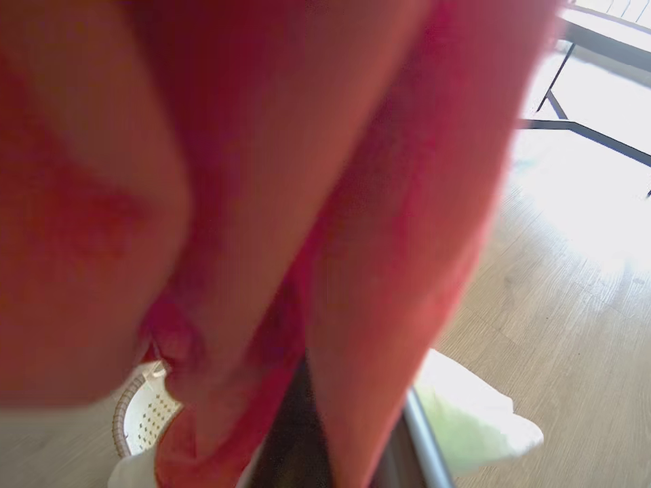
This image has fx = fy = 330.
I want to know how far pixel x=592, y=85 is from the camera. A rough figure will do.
190 cm

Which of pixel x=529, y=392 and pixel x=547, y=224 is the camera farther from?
pixel x=547, y=224

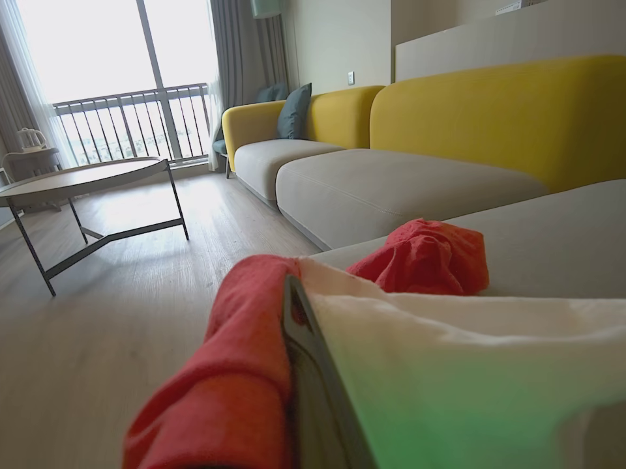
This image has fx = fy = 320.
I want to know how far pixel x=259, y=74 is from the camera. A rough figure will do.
337 cm

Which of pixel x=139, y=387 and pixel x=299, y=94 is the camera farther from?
pixel x=299, y=94

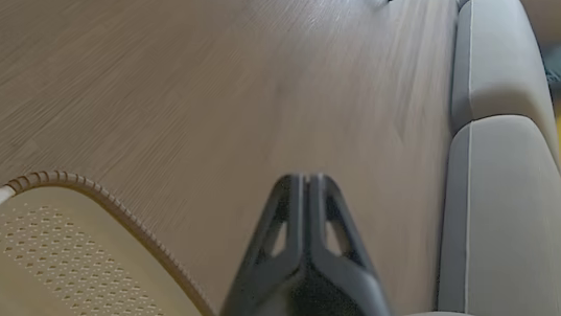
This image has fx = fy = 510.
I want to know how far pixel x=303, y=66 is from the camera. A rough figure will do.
110 cm

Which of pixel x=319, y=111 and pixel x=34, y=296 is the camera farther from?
pixel x=319, y=111

